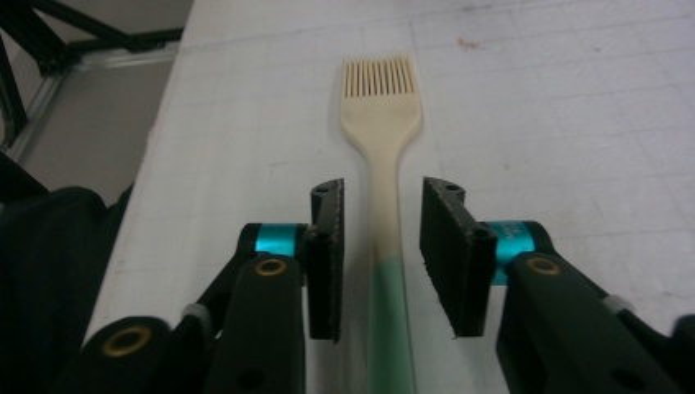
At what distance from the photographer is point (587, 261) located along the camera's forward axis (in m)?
0.107

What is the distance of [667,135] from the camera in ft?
0.411

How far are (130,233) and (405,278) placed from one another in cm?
10.1

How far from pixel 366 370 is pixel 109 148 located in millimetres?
883

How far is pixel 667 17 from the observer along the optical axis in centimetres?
15.5

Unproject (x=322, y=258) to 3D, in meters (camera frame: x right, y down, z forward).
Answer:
(-0.005, 0.012, 0.067)

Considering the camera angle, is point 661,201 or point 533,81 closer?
point 661,201

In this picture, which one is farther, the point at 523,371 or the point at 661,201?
the point at 661,201

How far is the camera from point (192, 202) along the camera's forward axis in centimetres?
13.4

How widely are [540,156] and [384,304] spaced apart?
3.05 inches

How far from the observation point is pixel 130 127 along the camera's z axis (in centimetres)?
81.2

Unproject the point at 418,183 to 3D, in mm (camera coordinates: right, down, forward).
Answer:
(26, -5, 127)

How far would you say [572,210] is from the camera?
0.115 meters

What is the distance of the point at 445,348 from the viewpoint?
0.326 feet

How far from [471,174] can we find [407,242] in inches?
1.37

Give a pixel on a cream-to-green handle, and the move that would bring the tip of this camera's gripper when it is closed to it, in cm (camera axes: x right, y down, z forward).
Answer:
(381, 123), offset (0.5, -3.5, 2.8)

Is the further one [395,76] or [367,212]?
[395,76]

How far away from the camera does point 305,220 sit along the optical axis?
12.5 centimetres
